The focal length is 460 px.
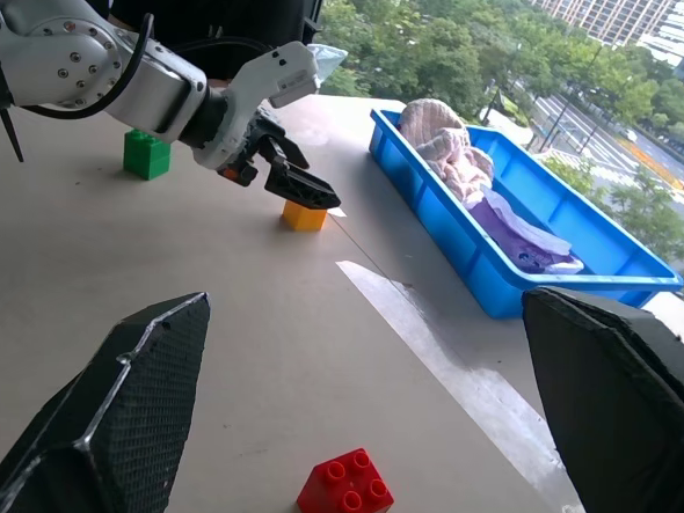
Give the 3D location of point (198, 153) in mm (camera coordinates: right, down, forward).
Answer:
(-113, -81, 356)

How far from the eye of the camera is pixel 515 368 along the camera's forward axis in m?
0.369

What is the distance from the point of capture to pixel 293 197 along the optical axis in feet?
1.239

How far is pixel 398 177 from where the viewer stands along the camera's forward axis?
0.563 m

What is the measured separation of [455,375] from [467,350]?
0.035 m

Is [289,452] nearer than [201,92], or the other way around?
[289,452]

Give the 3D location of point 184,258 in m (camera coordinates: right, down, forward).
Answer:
(-0.124, 0.002, 0.358)

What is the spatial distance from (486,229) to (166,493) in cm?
44.3

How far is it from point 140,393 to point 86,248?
0.312 meters

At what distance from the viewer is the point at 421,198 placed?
514 millimetres

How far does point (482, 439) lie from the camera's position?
0.304 m

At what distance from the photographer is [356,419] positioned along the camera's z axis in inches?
11.31

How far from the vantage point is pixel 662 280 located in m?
0.466

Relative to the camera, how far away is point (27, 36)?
24.9 cm

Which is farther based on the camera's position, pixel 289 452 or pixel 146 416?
pixel 289 452

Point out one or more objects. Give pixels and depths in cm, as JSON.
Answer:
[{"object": "green cube", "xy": [145, 155], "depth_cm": 41.3}, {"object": "red cube", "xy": [346, 497], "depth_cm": 20.8}]

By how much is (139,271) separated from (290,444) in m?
0.169

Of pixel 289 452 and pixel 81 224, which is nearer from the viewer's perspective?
pixel 289 452
